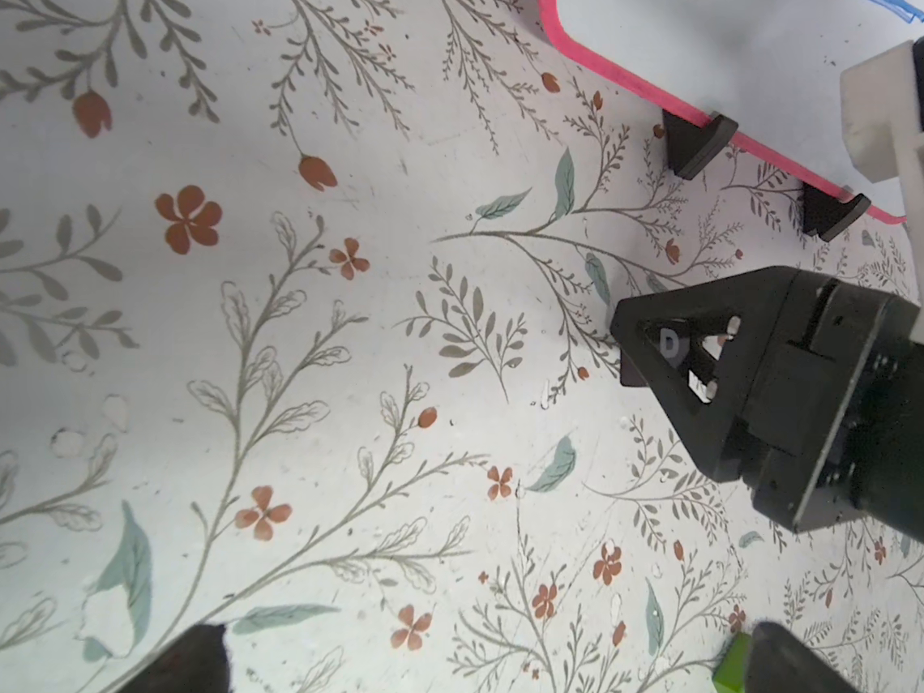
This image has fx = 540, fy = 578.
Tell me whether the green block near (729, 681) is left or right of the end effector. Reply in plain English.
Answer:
Compared with the jaws, the green block near (729, 681) is off to the right.
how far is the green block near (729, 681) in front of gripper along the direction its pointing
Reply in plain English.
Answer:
The remaining forward travel before the fingers are even with the green block near (729, 681) is 10.7 centimetres.
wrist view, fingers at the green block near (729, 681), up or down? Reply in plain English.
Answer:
Aiming the end effector at the green block near (729, 681) requires, in the camera image, a move down.
